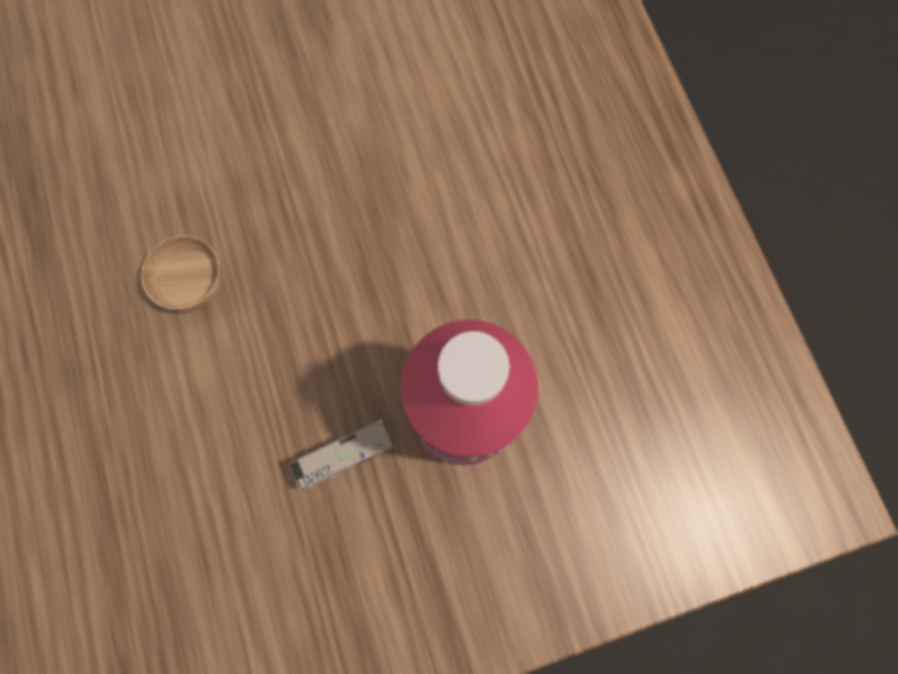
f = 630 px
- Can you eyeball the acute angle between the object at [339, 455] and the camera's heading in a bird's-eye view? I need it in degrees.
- 64 deg
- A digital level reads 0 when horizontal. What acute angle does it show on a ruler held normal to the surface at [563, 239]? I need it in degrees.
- 90 deg
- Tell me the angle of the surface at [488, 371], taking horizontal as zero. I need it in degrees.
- 0 deg
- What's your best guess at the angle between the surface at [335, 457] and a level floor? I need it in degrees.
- 0 deg
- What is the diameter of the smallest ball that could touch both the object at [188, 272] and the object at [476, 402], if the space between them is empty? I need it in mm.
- 155 mm
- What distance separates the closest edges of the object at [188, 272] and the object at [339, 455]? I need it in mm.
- 126 mm
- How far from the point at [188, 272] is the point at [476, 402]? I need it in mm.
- 277 mm
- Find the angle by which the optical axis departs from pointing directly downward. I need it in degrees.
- 14 deg
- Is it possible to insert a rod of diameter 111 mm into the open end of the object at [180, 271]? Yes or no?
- No
